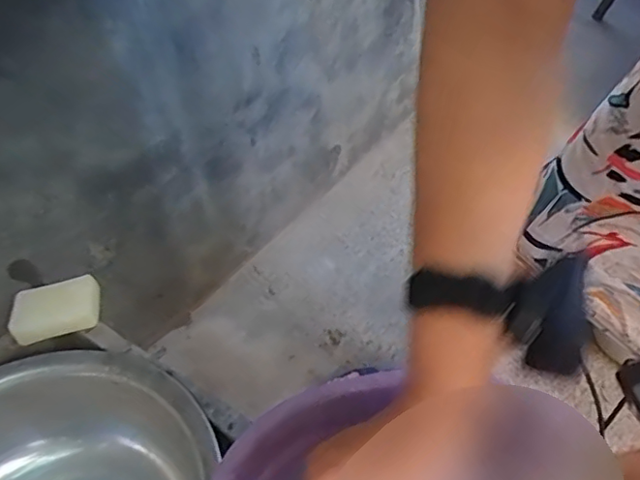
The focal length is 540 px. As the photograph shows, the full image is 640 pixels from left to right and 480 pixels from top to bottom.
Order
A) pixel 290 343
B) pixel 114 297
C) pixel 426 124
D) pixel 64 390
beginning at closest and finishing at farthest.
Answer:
pixel 426 124
pixel 64 390
pixel 114 297
pixel 290 343

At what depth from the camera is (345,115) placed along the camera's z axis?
1366 mm

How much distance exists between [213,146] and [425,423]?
740 millimetres

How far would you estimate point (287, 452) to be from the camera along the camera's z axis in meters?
0.420

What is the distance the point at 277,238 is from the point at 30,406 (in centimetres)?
76.1

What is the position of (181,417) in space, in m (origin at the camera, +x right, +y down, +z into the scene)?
(-0.140, 0.180, 0.560)

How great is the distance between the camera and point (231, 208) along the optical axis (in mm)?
1161

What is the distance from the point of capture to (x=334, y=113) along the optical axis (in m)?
1.332

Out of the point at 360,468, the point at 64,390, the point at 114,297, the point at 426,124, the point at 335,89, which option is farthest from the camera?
the point at 335,89

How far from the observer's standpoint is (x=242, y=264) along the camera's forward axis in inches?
49.69

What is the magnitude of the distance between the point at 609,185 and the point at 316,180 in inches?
35.31

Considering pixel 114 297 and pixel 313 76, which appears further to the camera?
pixel 313 76

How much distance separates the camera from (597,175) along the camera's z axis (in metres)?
0.538

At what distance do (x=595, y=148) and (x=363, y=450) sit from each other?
37.0 centimetres

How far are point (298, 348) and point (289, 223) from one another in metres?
0.359

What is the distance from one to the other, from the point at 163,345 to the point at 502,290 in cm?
92.1

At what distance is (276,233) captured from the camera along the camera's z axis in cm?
133.1

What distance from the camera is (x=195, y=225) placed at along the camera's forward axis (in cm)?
109.1

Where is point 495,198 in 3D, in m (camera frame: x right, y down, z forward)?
(0.100, -0.023, 0.306)

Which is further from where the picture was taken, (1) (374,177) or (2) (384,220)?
(1) (374,177)

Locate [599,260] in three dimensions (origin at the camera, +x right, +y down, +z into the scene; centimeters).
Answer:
(28.9, 2.1, 55.2)

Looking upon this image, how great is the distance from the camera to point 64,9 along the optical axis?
724 millimetres

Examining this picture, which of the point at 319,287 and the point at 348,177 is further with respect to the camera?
the point at 348,177
